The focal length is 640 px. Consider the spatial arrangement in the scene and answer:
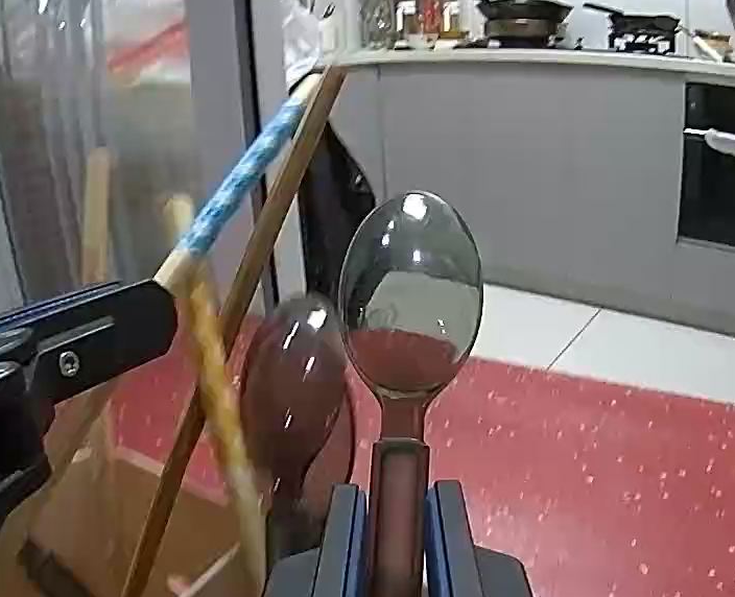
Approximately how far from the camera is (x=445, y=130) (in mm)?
2051

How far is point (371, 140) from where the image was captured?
7.339ft

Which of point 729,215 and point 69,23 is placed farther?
point 729,215

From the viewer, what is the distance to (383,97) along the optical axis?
2152 mm

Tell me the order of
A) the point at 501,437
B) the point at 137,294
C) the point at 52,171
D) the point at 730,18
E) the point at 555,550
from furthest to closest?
1. the point at 730,18
2. the point at 52,171
3. the point at 501,437
4. the point at 555,550
5. the point at 137,294

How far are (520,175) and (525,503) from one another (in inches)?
67.85

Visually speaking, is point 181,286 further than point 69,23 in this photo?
No

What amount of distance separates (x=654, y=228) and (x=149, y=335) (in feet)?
5.965

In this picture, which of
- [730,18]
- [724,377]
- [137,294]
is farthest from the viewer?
[730,18]

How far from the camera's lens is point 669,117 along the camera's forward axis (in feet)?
5.192

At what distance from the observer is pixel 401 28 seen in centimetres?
232.7

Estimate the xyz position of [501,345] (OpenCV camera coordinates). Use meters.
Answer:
(0.371, 0.130, 1.755)

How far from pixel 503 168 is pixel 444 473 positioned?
1718mm

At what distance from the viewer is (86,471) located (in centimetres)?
17.0

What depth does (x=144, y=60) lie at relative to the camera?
0.753 meters

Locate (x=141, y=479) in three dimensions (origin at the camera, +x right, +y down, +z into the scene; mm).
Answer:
(-66, 51, 173)

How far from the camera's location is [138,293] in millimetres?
140

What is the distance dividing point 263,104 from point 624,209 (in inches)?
57.48

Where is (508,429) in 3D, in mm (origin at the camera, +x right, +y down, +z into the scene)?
(93, 86, 411)

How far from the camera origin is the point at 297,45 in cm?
83.5

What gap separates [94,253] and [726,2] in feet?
7.395

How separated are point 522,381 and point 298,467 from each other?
0.347m

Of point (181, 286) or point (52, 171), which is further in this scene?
point (52, 171)
